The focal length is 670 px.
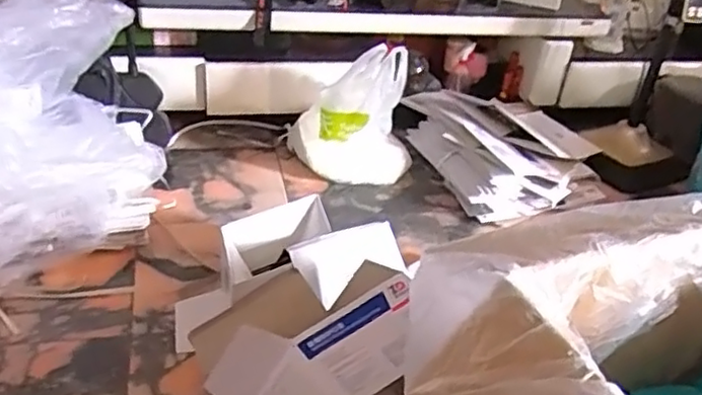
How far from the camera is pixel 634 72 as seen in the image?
7.289 ft

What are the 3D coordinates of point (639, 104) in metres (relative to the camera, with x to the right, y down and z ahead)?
(0.908, -0.292, 2.093)

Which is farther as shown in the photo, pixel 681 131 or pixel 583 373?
pixel 681 131

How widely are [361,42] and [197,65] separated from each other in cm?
49.2

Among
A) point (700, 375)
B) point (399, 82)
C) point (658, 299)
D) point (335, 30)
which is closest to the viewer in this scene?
point (658, 299)

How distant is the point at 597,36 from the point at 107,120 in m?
1.53

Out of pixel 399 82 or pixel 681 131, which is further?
pixel 681 131

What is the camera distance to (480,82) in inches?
89.15

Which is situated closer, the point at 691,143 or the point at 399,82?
the point at 399,82

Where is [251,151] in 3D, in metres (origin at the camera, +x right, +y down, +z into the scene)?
(-0.297, -0.137, 1.979)

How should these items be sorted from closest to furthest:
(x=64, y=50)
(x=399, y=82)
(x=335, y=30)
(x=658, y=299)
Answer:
(x=658, y=299), (x=64, y=50), (x=399, y=82), (x=335, y=30)

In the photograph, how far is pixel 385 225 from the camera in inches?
56.17

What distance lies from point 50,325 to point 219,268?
355mm

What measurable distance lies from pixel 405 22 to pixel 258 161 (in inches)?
24.04

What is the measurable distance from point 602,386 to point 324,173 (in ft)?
4.27

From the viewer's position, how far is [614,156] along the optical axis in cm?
202.7

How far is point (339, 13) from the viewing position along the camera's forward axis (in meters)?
1.93

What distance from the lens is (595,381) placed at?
63.5 centimetres

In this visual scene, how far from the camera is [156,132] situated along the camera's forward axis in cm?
168.7

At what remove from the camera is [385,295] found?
1.21 metres

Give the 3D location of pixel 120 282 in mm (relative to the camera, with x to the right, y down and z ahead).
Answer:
(-500, 184, 1443)

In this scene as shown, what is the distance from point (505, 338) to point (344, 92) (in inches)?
46.91

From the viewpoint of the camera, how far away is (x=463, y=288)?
2.587 ft
